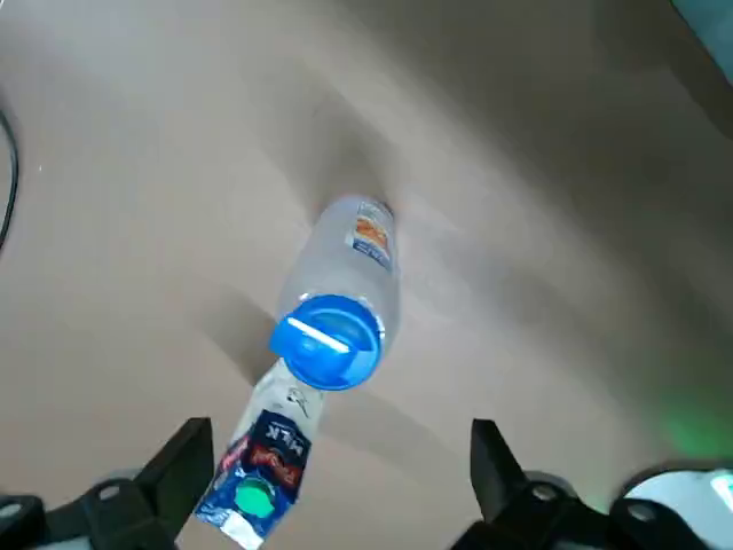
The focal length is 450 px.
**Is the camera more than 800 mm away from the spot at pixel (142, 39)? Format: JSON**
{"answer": false}

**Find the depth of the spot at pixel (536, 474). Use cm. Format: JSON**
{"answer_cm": 62.9}

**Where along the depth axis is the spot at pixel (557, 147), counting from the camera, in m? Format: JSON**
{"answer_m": 0.455}

